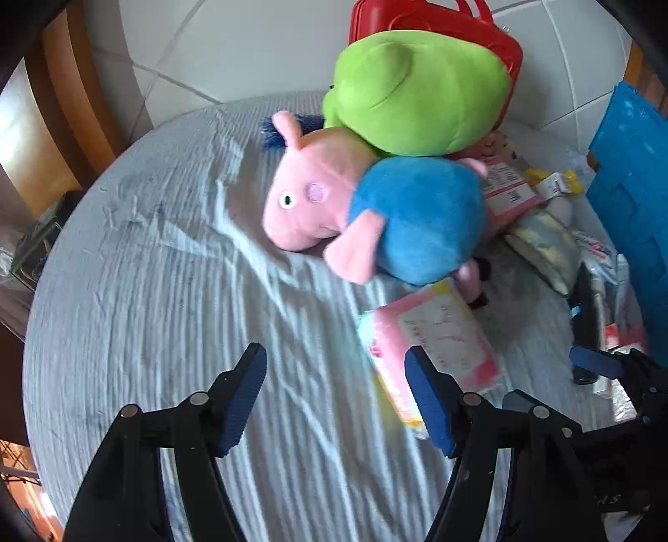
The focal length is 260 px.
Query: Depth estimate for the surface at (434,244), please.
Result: 15.7 centimetres.
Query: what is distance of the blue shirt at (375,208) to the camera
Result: 16.1 centimetres.
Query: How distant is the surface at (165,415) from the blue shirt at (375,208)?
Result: 16.0 centimetres.
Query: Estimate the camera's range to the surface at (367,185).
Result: 16.5 centimetres.
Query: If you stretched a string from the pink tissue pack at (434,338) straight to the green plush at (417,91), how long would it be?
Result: 14.9 centimetres.
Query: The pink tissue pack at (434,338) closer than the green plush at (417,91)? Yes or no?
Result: No.
